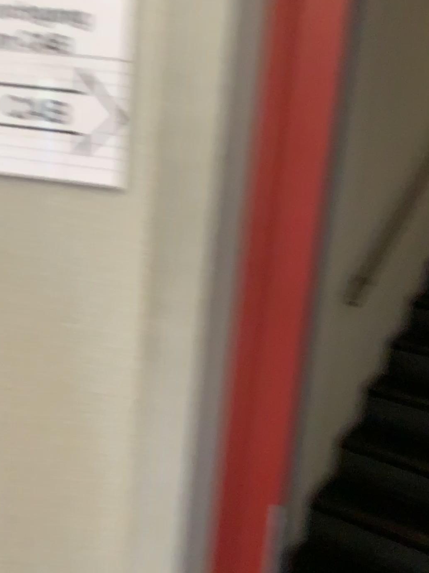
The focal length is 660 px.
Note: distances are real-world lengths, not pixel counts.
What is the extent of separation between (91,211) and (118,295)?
0.10 m

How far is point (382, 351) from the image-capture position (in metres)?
3.12

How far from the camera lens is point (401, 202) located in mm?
2783

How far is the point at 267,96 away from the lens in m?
0.78

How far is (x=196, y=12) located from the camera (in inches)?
27.3

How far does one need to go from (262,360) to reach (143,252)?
0.23 metres

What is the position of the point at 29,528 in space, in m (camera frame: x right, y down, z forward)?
(-0.25, 0.33, 0.88)

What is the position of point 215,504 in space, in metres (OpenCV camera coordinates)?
(0.00, 0.29, 0.88)

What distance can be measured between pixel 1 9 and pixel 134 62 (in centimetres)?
17

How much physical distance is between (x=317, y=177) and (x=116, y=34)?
28 centimetres

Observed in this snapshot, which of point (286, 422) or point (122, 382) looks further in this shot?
point (286, 422)

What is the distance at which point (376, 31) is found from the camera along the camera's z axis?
223 centimetres

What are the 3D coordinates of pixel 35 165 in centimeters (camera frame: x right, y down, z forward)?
(-21, -14, 77)

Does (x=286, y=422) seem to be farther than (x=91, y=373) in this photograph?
Yes

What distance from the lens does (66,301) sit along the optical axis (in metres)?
0.80

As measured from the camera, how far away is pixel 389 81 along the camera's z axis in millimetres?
2410

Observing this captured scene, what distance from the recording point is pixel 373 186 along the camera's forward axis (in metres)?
2.47

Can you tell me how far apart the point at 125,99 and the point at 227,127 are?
12 cm

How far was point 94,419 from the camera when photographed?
83 centimetres

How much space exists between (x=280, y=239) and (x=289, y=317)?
0.10 meters
